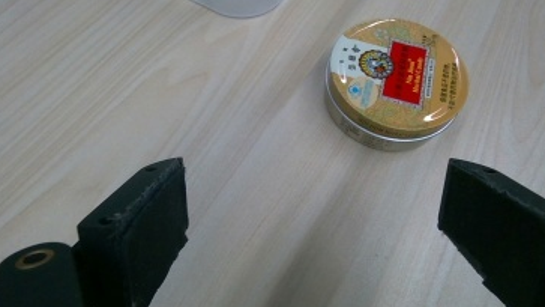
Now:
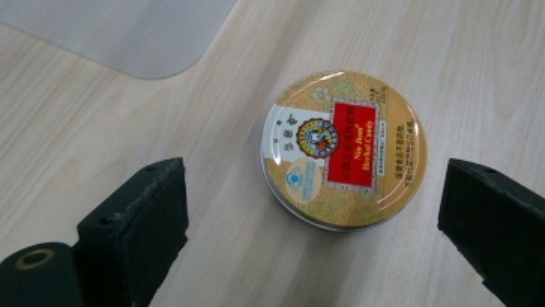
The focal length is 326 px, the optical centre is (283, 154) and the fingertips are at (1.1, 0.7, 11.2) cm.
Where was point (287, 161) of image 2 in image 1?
[350, 77]
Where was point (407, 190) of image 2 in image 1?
[449, 111]
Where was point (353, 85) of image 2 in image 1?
[408, 30]
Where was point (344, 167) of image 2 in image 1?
[397, 88]
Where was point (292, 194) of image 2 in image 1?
[352, 100]
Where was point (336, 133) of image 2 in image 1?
[392, 63]
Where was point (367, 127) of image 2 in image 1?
[418, 61]
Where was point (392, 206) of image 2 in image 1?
[436, 120]
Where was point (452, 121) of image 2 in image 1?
[489, 80]
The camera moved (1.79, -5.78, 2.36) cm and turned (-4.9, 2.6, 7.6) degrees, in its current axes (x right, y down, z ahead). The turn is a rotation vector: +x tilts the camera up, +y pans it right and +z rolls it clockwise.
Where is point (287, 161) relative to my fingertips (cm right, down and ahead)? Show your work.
Match in image 1: (350, 77)
Lens distortion: small
Corrected for the turn = (350, 77) rotated by (4.9, -2.6, -7.6) degrees = (323, 40)
Disparity in y = 40 - 161 = -121 px
Pixels from centre = 40 - 154 = -114 px
Depth = (focal length * move down - pixels from centre * move ahead) / disparity = (326 * (-5.78) - (-114) * 2.36) / (-121) = (-1884.28 - (-269.04)) / (-121) = -1615.24 / (-121) = 13.3 cm
Right of the camera = (x - centre x) * depth / focal length = (287 - 283) * 13.3 / 326 = 0.2 cm
Down from the camera = (y - centre y) * depth / focal length = (161 - 154) * 13.3 / 326 = 0.3 cm
From the fingertips = (right, down, depth) - fingertips = (0.2, 0.3, 13.3) - (1.1, 0.7, 11.2) = (-0.9, -0.4, 2.1) cm
Would the fingertips close on that exact spot? no
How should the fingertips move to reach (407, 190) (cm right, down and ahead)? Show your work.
Match in image 1: (449, 111)
Lens distortion: small
Corrected for the turn = (449, 111) rotated by (4.9, -2.6, -7.6) degrees = (425, 63)
Disparity in y = 63 - 190 = -127 px
Pixels from centre = 63 - 154 = -91 px
Depth = (focal length * move down - pixels from centre * move ahead) / disparity = (326 * (-5.78) - (-91) * 2.36) / (-127) = (-1884.28 - (-214.76)) / (-127) = -1669.52 / (-127) = 13.1 cm
Right of the camera = (x - centre x) * depth / focal length = (407 - 283) * 13.1 / 326 = 5.0 cm
Down from the camera = (y - centre y) * depth / focal length = (190 - 154) * 13.1 / 326 = 1.4 cm
From the fingertips = (right, down, depth) - fingertips = (5.0, 1.4, 13.1) - (1.1, 0.7, 11.2) = (3.9, 0.7, 1.9) cm
Would the fingertips close on that exact spot? no
